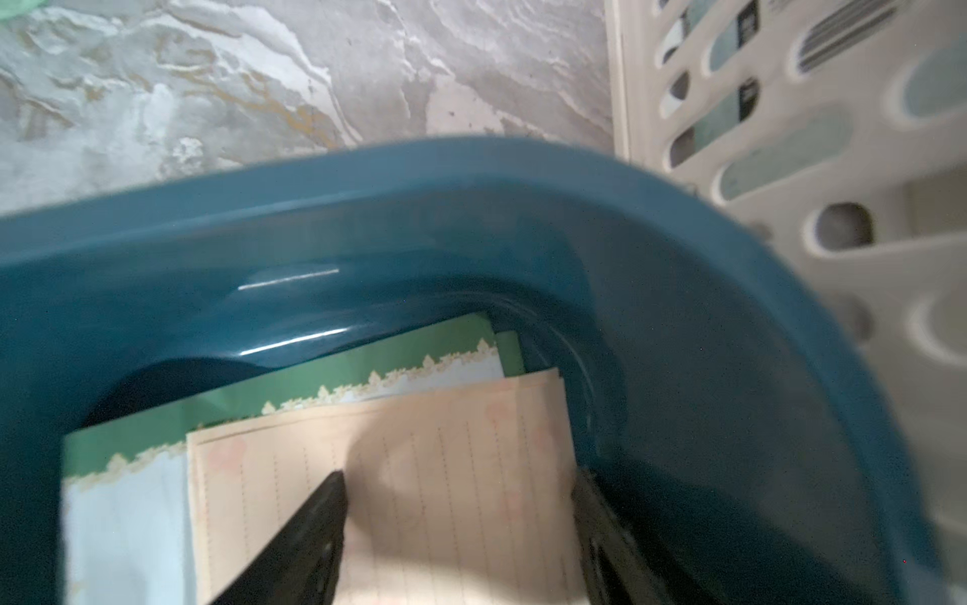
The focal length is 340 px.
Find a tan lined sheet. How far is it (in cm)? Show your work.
Location: (458, 461)
Opposite edges: (192, 518), (571, 485)
Apparent size = sqrt((571 - 192)**2 + (518 - 485)**2) = 380 px
True size ~ 10.1 cm
Depth = focal length * true size / apparent size = 340 * 10.1 / 380 = 9.0 cm
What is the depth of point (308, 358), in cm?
9.8
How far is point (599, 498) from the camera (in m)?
0.079
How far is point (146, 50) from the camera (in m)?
0.110
